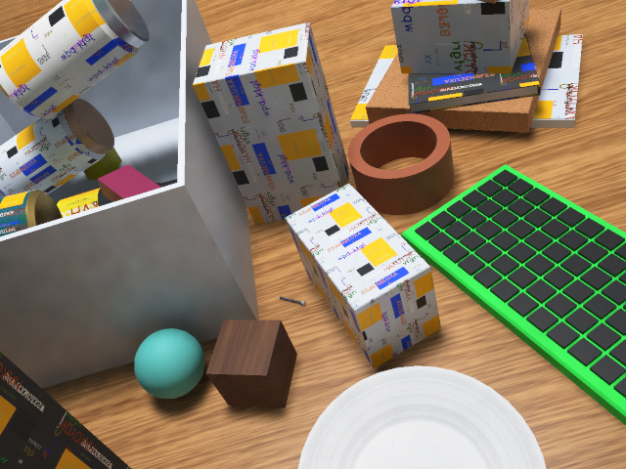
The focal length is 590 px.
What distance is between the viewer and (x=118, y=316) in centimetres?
48.9

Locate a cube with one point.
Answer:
[252, 362]

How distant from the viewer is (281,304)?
0.537 m

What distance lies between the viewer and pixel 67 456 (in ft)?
1.207

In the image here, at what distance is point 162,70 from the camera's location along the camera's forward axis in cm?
76.5

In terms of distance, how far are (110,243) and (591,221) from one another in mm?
389

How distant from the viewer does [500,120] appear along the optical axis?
23.65 inches

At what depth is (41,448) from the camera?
1.143ft

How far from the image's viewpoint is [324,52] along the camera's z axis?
84.6 centimetres

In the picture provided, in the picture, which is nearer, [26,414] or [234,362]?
[26,414]

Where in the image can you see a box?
(366, 274)

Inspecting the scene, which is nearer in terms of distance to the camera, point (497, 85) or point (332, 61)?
point (497, 85)

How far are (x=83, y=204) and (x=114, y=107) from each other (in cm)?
22.7

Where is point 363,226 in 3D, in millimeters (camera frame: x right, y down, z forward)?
(40, -7, 467)

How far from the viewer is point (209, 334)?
523 mm

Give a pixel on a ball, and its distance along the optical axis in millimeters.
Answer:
(169,363), 458 millimeters

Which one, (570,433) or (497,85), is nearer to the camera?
(570,433)

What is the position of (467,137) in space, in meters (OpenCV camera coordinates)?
(0.167, -0.105, 0.635)

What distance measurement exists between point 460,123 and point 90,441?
46.1cm

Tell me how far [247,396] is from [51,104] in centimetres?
38.3
